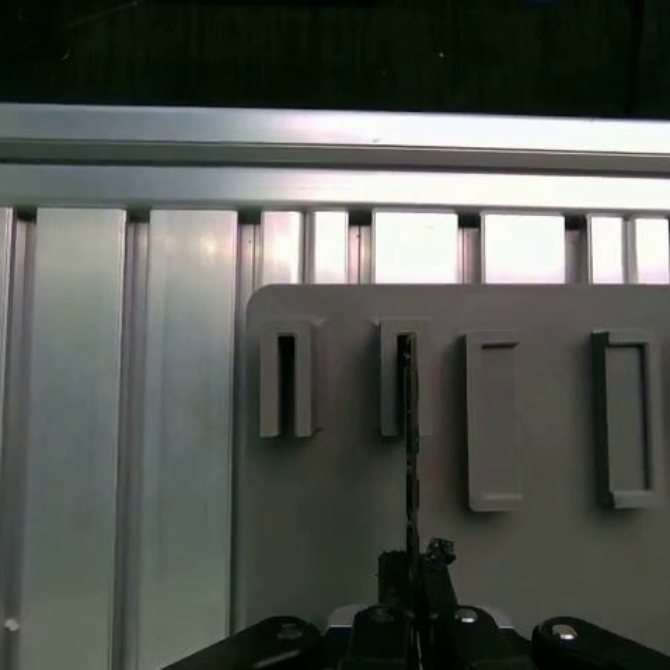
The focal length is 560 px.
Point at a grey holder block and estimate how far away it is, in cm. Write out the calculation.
Pixel: (627, 381)
Opposite edges: (626, 332), (631, 508)
Size in pixels = sqrt((631 - 626)^2 + (508 - 332)^2) = 176 px
Actual size: about 5.7 cm
Distance from the camera = focal length * actual size / size in pixels = 560 * 5.7 / 176 = 18.1 cm
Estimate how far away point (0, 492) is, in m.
0.189
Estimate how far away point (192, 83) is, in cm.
101.6
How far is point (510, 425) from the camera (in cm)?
18.2
